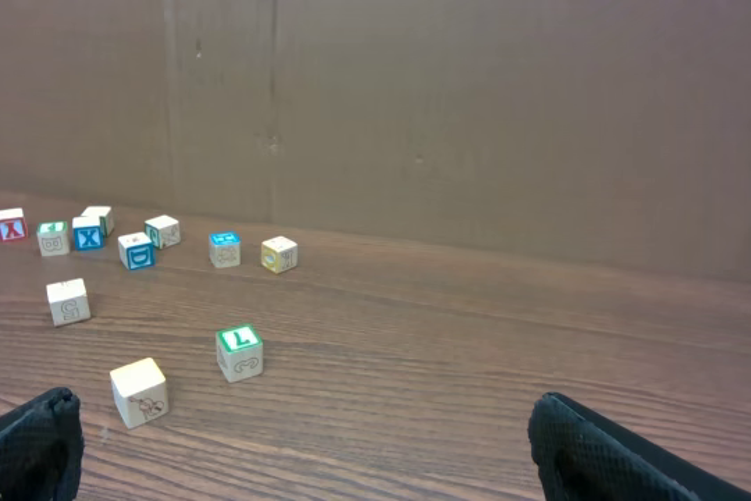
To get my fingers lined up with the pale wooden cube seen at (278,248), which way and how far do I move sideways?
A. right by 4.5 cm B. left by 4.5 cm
B.

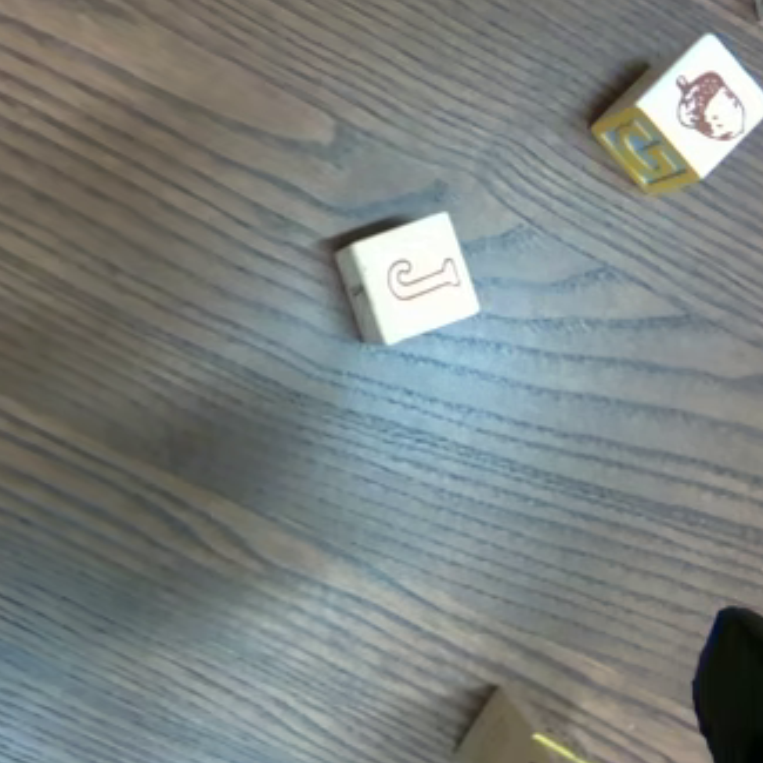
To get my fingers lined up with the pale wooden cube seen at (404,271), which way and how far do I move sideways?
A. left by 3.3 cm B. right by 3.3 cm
B.

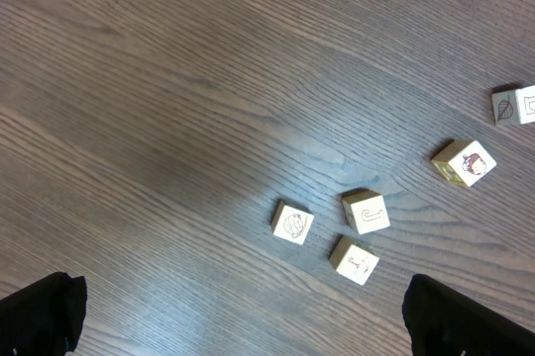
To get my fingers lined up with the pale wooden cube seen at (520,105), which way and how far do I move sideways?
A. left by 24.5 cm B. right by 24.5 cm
B.

